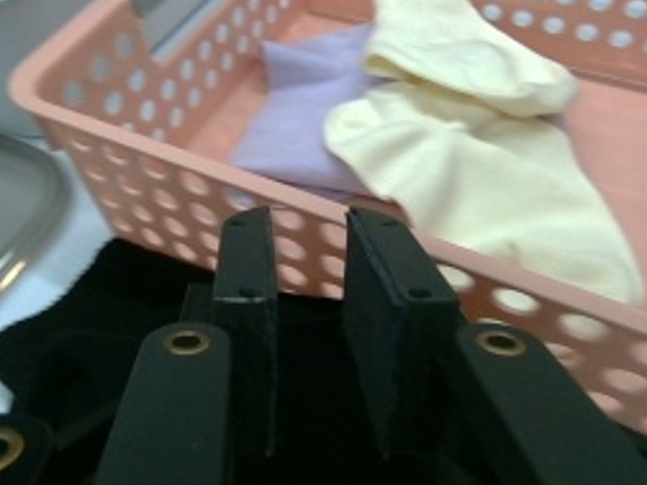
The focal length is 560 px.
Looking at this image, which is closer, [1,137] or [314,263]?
[314,263]

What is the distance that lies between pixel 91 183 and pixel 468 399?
16.2 centimetres

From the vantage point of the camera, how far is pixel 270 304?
0.078m

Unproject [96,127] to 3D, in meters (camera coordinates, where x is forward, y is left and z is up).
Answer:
(0.153, 0.066, 0.033)

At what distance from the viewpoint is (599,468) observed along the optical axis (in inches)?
2.14

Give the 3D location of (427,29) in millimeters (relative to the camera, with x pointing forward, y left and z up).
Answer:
(262, -48, 99)

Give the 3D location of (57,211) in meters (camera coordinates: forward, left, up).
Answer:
(0.235, 0.118, 0.013)

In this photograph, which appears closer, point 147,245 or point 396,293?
point 396,293

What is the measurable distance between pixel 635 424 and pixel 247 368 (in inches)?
4.64

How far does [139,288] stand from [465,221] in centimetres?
12.8

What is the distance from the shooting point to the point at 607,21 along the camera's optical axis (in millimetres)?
270

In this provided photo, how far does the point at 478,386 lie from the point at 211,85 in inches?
8.84

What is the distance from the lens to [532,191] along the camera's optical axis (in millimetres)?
223

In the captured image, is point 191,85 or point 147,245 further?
point 191,85

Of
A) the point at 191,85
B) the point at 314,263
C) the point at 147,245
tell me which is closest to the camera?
the point at 314,263

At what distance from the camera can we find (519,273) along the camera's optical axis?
0.126 metres

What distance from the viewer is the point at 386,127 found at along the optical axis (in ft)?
0.746

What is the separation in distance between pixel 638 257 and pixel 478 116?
3.16 inches

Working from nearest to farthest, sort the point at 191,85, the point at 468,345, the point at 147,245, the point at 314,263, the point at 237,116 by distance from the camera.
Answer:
1. the point at 468,345
2. the point at 314,263
3. the point at 147,245
4. the point at 191,85
5. the point at 237,116

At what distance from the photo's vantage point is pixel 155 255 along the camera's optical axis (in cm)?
21.4

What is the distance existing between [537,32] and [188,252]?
0.208 m

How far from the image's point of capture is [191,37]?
23.3cm

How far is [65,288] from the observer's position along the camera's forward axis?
0.214 m
